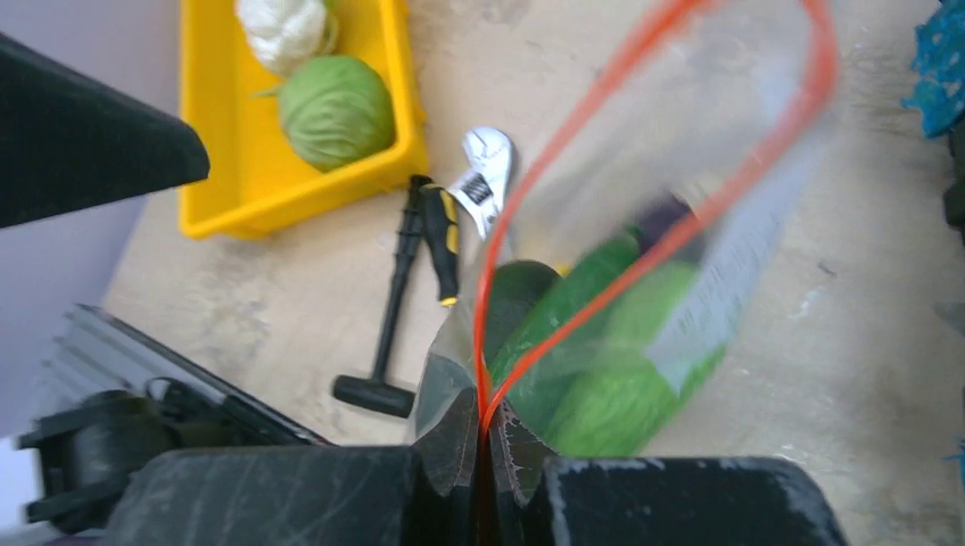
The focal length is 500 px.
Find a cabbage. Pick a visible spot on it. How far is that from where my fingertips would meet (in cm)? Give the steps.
Where the fingertips would meet: pixel (483, 401), depth ≈ 14.6 cm
Cabbage: pixel (332, 96), depth ≈ 39.6 cm
Forward = object depth - fingertip depth = 39.6 - 14.6 = 25.0 cm
Right of the fingertips ≈ -12.5 cm
Down from the fingertips ≈ -18.3 cm
Total distance = √(forward² + right² + down²) = √(25.0² + (-12.5)² + (-18.3)²) = 33.4 cm
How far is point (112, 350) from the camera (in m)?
0.536
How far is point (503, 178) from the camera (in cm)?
40.5
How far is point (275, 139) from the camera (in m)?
0.519
